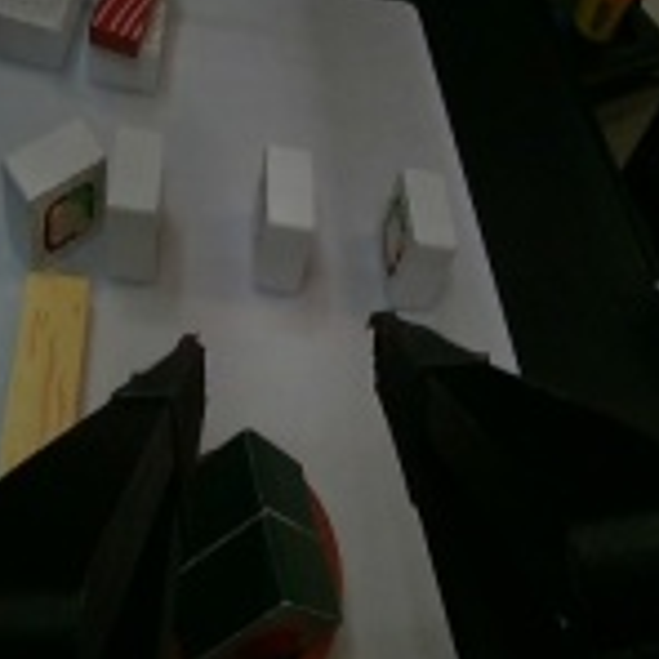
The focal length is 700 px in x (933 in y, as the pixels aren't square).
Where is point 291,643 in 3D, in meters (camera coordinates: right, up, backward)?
(-0.011, -0.069, -0.210)

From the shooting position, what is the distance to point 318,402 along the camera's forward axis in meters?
0.307

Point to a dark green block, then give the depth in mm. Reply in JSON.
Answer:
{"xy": [264, 558], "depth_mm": 198}

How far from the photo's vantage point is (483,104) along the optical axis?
0.437m

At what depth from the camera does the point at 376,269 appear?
0.351m

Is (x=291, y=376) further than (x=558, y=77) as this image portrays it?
No

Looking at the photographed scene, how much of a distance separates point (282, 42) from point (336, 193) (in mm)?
93

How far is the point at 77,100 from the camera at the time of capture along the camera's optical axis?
34.6cm

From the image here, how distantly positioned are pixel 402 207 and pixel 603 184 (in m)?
0.173

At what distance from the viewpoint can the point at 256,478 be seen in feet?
0.684

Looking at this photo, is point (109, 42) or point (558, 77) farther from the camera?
point (558, 77)

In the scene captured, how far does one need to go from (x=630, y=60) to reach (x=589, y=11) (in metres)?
0.069

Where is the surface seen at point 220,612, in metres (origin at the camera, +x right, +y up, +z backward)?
(-0.031, -0.059, -0.199)

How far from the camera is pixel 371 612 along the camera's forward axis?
27.3 cm

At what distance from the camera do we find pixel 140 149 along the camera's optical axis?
28.9 cm

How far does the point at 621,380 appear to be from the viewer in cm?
36.5

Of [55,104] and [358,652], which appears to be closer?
[358,652]

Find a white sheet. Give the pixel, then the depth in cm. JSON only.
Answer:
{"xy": [198, 140], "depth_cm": 35.7}

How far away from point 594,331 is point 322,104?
0.567ft
